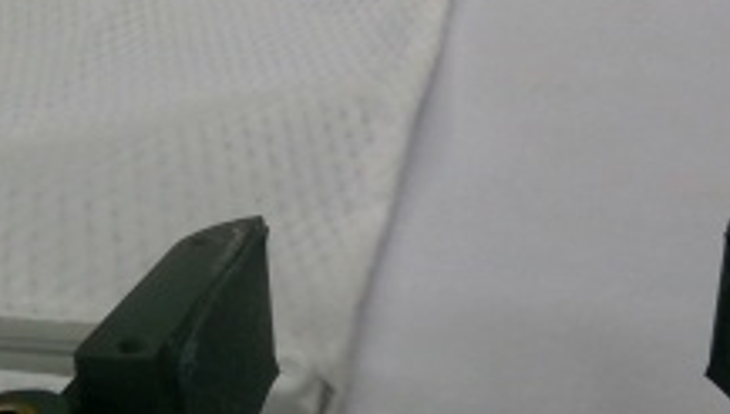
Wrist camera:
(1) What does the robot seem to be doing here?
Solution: It may be about to handle the white textured material, but a single photo doesn't make the task certain.
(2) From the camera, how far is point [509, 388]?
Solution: around 16.7 centimeters
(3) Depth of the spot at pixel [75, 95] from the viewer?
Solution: around 29.9 centimeters
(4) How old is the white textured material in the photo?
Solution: I can't tell its age from a photo.
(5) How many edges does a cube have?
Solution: Twelve edges
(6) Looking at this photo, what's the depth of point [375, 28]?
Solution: around 30.8 centimeters
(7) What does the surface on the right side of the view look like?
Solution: Plain, smooth and pale grey or white
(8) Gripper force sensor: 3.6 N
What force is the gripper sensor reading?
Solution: The gripper force sensor reads 3.6 N.
